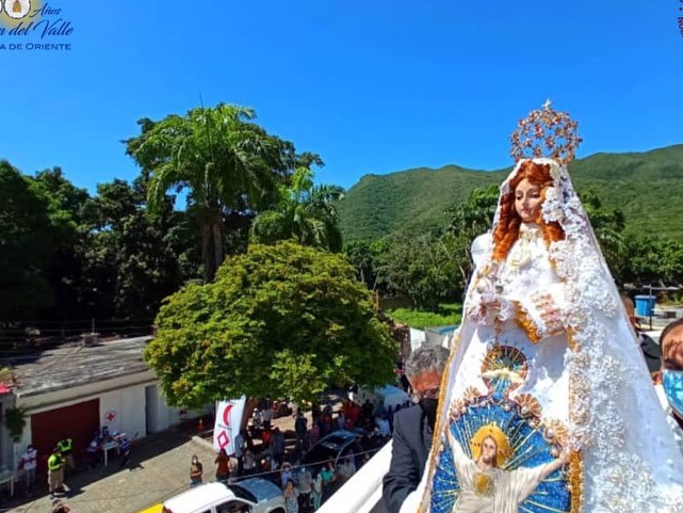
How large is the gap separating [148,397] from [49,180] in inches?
774

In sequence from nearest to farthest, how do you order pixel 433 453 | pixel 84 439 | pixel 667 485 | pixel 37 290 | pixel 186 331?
pixel 667 485 < pixel 433 453 < pixel 186 331 < pixel 84 439 < pixel 37 290

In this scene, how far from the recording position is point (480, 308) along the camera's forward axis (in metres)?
1.74

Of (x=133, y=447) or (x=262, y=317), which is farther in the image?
(x=133, y=447)

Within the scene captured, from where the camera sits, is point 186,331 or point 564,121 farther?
point 186,331

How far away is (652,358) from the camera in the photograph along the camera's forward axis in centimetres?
343

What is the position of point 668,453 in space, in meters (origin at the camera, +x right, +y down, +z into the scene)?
(1.02, 0.62, 1.40)

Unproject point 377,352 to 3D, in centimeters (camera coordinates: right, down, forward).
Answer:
(88, 232, 1099)

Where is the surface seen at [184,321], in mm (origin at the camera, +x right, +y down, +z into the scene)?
(-3782, 1577, 11120)

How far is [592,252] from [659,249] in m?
44.0

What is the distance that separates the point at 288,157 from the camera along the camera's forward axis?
26.5 metres

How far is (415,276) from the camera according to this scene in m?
34.6

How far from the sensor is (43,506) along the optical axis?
10506 millimetres

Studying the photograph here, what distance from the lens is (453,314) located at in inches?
1225

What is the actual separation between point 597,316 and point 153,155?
1735cm

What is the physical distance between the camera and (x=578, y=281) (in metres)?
1.58

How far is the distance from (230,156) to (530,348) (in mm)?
16144

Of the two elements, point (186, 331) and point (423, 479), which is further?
point (186, 331)

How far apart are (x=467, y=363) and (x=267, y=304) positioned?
912 cm

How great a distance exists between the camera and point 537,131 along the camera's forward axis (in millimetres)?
2036

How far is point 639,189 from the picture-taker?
70880mm

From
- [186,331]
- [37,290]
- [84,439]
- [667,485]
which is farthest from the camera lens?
[37,290]

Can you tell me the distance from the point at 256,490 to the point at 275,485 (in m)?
0.48
